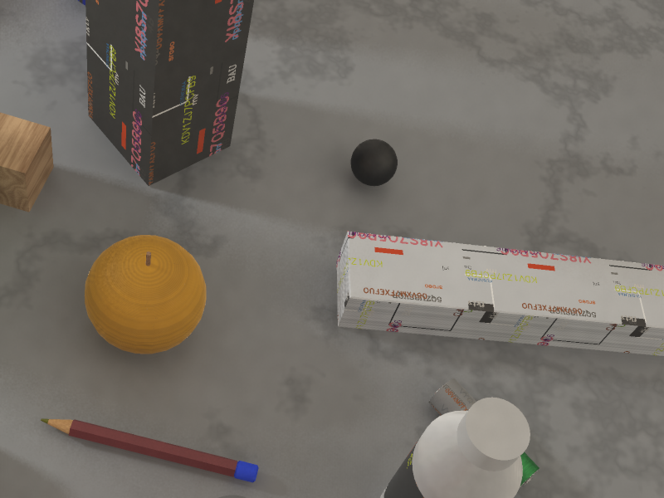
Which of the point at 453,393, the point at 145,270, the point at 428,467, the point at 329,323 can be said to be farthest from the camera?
the point at 329,323

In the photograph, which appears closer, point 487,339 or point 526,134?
point 487,339

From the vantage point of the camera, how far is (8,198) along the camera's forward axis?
0.565 metres

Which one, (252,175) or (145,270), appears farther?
(252,175)

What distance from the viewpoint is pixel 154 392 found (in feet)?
1.709

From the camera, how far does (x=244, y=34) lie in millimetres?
548

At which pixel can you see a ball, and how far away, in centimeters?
(373, 162), 61.4 centimeters

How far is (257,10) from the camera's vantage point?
0.718 metres

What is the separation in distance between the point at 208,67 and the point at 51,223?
13.8 centimetres

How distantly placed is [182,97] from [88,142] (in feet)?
0.313

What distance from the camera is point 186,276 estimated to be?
0.502 m

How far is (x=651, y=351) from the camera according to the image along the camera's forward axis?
0.599 metres

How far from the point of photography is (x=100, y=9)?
53.4cm

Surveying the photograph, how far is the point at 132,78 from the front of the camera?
54.4 centimetres

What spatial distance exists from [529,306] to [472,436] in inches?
6.86

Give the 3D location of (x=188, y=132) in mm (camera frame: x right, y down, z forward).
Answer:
(-91, -74, 586)

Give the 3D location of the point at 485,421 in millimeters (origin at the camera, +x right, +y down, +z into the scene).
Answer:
(68, 77, 411)

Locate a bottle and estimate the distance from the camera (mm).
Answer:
(466, 455), 412 mm

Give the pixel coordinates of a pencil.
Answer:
[156, 448]

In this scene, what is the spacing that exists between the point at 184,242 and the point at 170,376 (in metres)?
0.094
